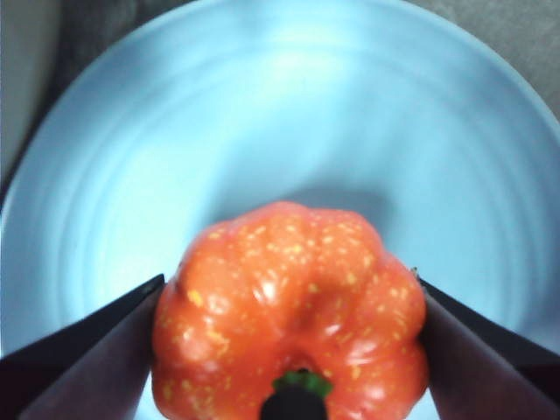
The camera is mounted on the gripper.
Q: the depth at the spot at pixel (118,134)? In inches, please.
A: 5.7
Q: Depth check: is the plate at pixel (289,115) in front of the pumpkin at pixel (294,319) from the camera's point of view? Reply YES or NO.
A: NO
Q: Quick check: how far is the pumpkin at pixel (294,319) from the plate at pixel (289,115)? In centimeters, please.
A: 8.6
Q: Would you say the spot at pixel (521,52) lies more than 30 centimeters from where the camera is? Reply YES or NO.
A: NO
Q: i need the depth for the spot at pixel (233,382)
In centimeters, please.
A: 9.7
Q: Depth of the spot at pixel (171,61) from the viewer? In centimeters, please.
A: 13.9
